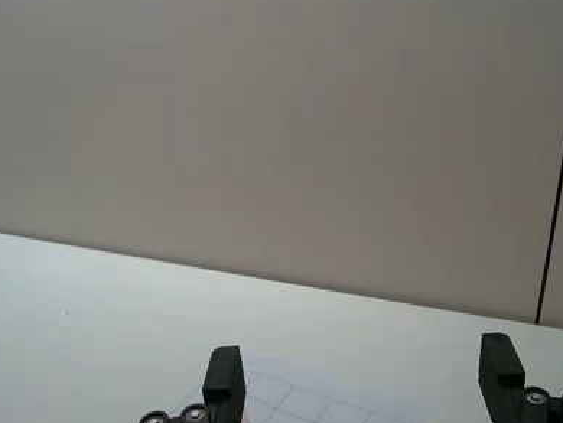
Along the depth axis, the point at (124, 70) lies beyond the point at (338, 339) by 0.088 m.
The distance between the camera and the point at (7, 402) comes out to 0.530 m.
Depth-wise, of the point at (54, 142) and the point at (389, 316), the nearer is the point at (389, 316).
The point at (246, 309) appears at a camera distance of 0.641 m.
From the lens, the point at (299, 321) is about 0.614 m away.
